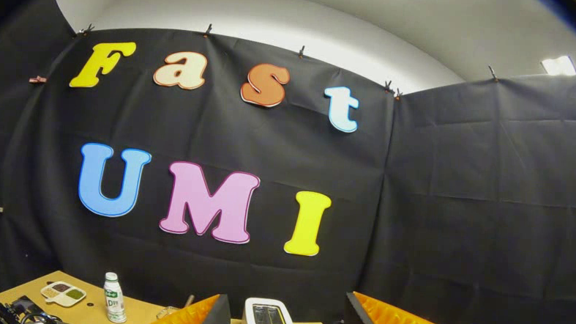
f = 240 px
(1) Tell which is farther away: the spot at pixel (450,273) or the spot at pixel (367,144). Answer in a sentence.
Solution: My answer is the spot at pixel (367,144).
(2) Is the gap between the camera and the spot at pixel (139,187) smaller than 400 millimetres?
Solution: No.
(3) Depth of the spot at pixel (194,270) from the viewer? Answer in a sentence.
Solution: It's 814 millimetres away.
(4) What's the range from the camera to the spot at pixel (435,49)? Answer in a sentence.
Solution: The depth is 2432 millimetres.
(5) How far is the spot at pixel (368,295) to the spot at pixel (450,273)? Tell me briefly.
Solution: About 440 millimetres, straight-line.
(6) please estimate depth for the spot at pixel (368,295)
Tell me briefly.
Solution: Close to 929 millimetres.
(7) How far is the spot at pixel (268,147) from me, looking through this camera? Tell me briefly.
Solution: 1042 millimetres or so.
